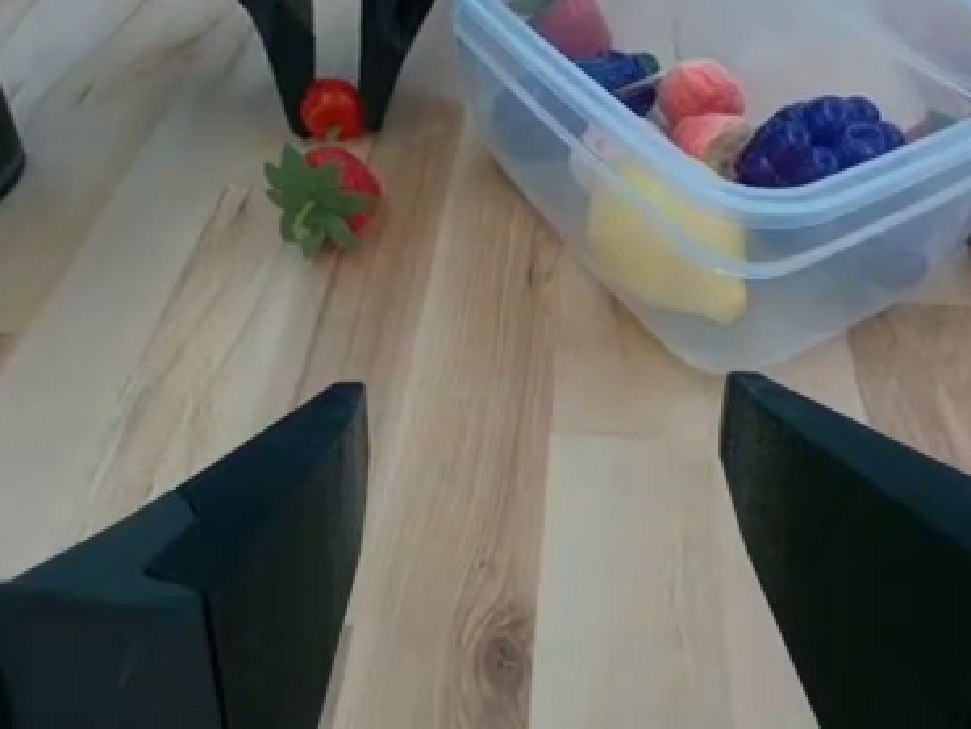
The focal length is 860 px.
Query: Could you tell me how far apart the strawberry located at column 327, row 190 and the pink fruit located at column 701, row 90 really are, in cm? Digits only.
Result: 13.8
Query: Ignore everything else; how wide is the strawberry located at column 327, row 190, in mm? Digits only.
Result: 36
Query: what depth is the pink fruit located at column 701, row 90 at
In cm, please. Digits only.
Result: 30.7
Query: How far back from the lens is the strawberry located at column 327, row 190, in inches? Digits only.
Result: 11.2
